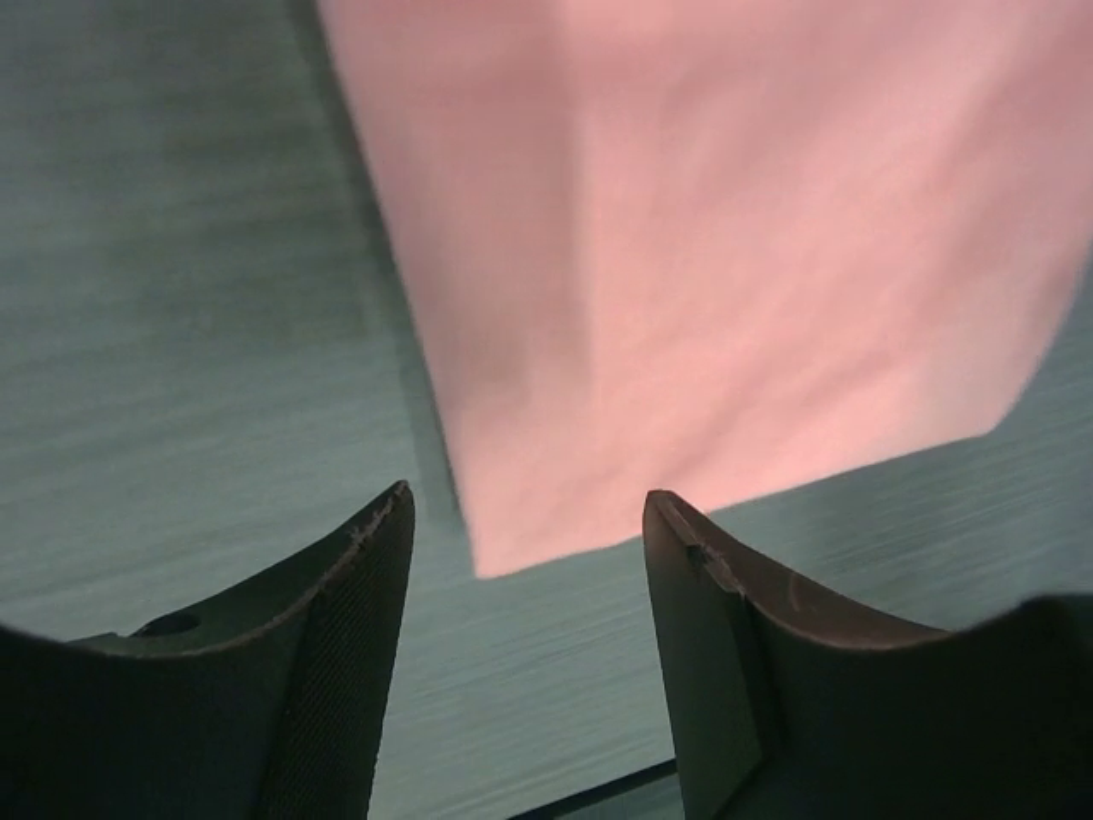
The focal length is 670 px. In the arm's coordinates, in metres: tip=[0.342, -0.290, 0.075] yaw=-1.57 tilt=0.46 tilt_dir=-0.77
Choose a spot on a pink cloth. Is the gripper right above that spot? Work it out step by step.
Pink cloth: at (730, 251)
Spot straight below the gripper: (482, 399)
Offset right in the picture ≈ 0.066 m
Offset up in the picture ≈ 0.038 m
Picture right, in the arm's axes = (cos(yaw), sin(yaw)) = (cos(-1.57), sin(-1.57)) = (0.001, -1.000)
Picture up, in the arm's axes = (-sin(yaw), cos(yaw)) = (1.000, 0.001)
Move = offset right × picture right + offset up × picture up = 0.066 × (0.001, -1.000) + 0.038 × (1.000, 0.001) = (0.038, -0.066) m
Goal = tip + move = (0.342, -0.290) + (0.038, -0.066) = (0.380, -0.356) m
Length of the move = √(0.038² + (-0.066)²) = 0.076 m
Lined up (within 0.02 m)? 0.076 ≥ 0.02, so no
